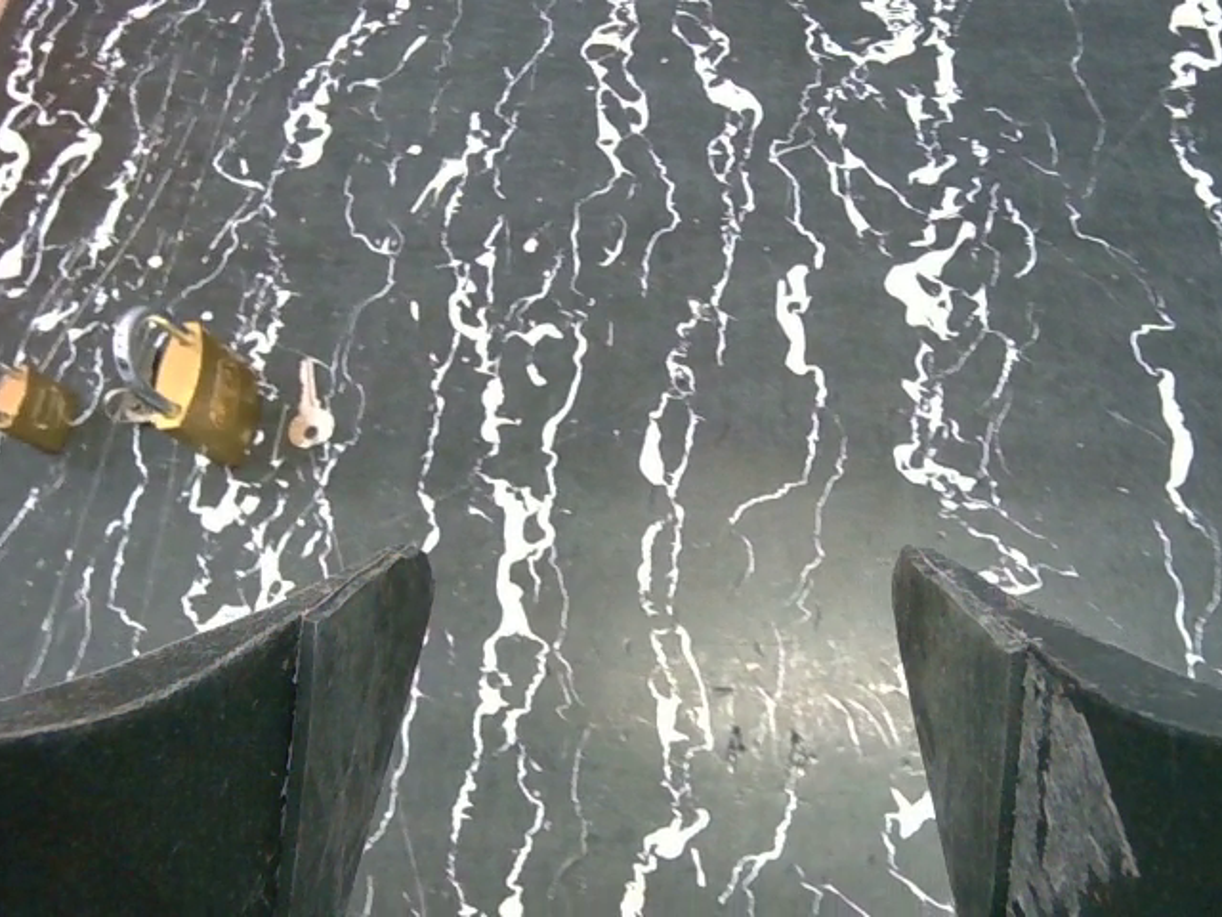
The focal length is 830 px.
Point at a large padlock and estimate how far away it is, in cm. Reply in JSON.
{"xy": [189, 381], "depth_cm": 32.1}
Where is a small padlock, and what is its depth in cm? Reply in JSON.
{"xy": [33, 405], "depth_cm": 34.9}
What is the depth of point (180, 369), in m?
0.323
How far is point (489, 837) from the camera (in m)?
0.282
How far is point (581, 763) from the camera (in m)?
0.288
